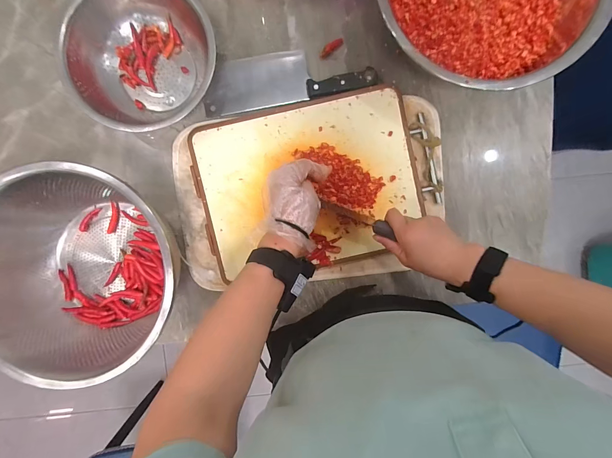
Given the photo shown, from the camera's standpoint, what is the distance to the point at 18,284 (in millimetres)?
452

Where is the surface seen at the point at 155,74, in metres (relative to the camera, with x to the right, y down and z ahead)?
(-0.244, -0.250, 0.482)

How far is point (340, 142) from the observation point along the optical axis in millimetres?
471

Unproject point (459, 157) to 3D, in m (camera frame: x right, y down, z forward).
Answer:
(0.254, -0.118, 0.493)

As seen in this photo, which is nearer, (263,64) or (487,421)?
(487,421)

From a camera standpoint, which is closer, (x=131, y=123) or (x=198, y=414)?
(x=198, y=414)

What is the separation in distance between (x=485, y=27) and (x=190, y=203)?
1.655ft

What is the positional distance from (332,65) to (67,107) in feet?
1.432

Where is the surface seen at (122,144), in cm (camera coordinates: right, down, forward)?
(-30.5, -14.0, 49.4)

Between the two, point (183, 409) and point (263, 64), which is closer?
point (183, 409)

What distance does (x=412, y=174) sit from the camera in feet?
1.566

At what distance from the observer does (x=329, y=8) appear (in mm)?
477

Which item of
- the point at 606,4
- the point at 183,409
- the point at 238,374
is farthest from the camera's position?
the point at 606,4

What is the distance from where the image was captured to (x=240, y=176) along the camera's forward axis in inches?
18.75

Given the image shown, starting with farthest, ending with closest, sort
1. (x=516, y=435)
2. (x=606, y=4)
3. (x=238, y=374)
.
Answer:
(x=606, y=4) → (x=238, y=374) → (x=516, y=435)

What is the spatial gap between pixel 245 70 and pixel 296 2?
13.6 cm

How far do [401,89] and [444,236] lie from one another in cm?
27.0

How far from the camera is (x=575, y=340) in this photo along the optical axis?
0.283 meters

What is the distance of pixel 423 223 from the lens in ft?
1.240

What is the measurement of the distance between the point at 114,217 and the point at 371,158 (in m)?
0.429

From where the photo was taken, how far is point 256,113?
0.479 meters

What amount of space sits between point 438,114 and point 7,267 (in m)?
0.699

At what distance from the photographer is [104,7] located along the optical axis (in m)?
0.427
